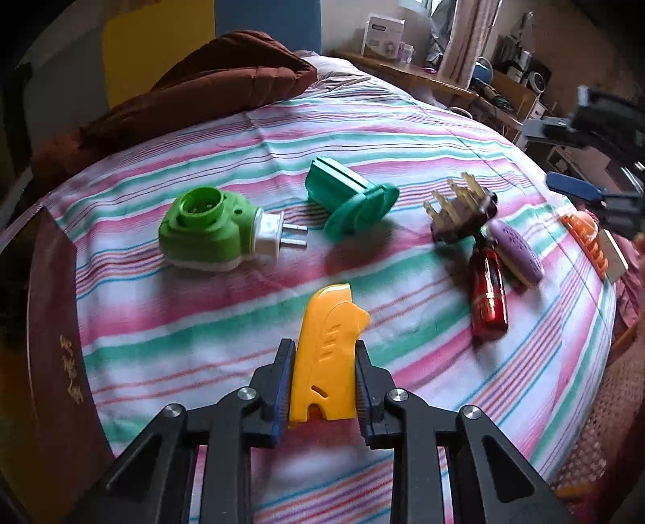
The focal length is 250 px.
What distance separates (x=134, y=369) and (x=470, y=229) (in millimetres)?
230

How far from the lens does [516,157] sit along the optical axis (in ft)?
1.155

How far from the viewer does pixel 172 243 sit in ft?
0.393

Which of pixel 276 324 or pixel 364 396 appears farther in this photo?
pixel 276 324

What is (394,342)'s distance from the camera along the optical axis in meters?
0.134

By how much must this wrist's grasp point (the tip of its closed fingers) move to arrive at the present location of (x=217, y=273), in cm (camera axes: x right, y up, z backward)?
(-6.4, 4.0, -1.5)

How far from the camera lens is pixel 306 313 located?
111 millimetres

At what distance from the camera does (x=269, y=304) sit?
0.455 feet

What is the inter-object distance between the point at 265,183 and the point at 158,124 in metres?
0.209

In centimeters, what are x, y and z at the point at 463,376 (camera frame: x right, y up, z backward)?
(8.7, -5.8, -12.5)

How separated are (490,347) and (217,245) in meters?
0.184

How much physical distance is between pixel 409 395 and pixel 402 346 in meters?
0.061

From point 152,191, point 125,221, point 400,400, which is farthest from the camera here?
point 152,191

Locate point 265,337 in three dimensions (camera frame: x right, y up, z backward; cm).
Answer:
(-2.9, -3.0, -12.8)

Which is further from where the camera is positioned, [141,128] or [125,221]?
[141,128]

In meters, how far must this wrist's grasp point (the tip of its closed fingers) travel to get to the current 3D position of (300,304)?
0.026

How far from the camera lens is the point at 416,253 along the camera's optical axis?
0.172 m

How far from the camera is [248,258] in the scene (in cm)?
14.0

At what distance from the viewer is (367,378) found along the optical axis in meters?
0.086

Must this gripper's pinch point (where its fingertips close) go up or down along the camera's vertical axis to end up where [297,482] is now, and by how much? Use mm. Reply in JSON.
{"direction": "down", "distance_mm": 59}

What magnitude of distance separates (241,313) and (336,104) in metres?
0.363

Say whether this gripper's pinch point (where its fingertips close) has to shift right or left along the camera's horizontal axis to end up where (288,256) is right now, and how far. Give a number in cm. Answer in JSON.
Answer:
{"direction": "left", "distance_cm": 2.0}

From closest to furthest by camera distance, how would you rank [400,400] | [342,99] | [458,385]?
1. [400,400]
2. [458,385]
3. [342,99]

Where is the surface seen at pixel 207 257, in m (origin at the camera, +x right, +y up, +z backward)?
(-0.062, 0.013, -0.126)

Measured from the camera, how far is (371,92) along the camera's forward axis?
0.375m

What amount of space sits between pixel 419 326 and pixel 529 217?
0.255 m

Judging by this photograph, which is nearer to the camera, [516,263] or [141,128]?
[516,263]
